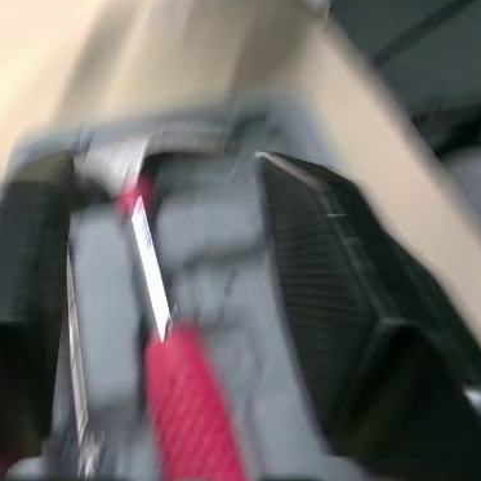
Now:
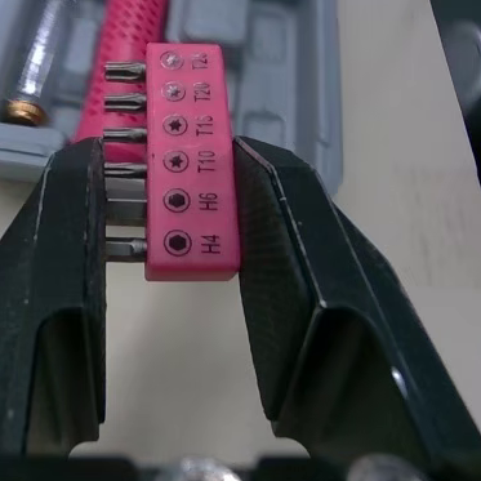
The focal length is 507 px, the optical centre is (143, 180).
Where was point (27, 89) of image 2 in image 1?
out of view
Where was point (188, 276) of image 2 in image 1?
moved
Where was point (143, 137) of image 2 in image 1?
out of view
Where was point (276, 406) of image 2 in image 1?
on the gripper
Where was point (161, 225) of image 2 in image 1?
out of view
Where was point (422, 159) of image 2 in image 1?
out of view
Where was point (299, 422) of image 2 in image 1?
on the gripper
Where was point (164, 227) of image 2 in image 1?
out of view
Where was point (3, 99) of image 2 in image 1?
out of view
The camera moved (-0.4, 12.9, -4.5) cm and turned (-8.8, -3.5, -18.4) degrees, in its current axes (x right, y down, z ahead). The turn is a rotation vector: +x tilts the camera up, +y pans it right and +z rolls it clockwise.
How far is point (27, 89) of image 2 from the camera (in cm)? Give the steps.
Match in image 1: out of view, so can't triangulate
Depth by eye ~ 17.2 cm
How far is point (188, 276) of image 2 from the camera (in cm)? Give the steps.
Match in image 1: it moved, so can't triangulate
Depth by eye ~ 8.4 cm
